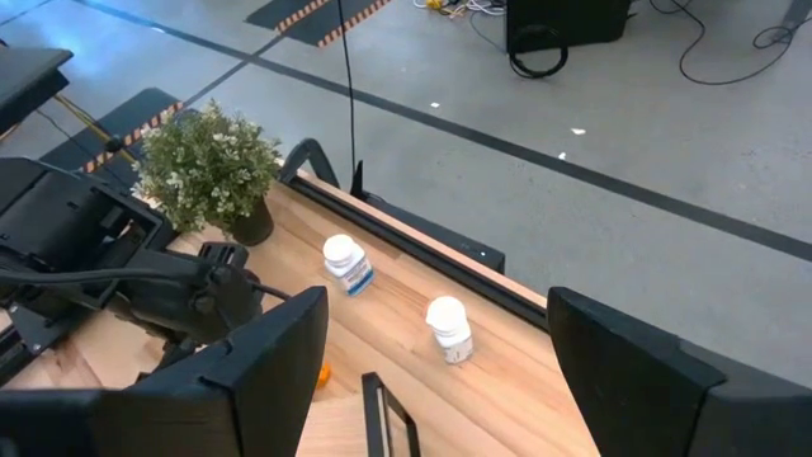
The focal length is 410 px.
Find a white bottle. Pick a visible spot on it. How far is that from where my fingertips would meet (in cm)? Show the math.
Where the fingertips would meet: at (442, 300), depth ≈ 10.9 cm
White bottle: at (348, 265), depth ≈ 51.9 cm
Forward = object depth − fingertip depth = 51.9 − 10.9 = 41.0 cm
Right of the fingertips ≈ -7.9 cm
Down from the fingertips ≈ 2.6 cm
Total distance = √(forward² + right² + down²) = √(41.0² + (-7.9)² + 2.6²) = 41.8 cm
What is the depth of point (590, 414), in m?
0.087
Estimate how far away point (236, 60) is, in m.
2.856
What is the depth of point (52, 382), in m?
0.568
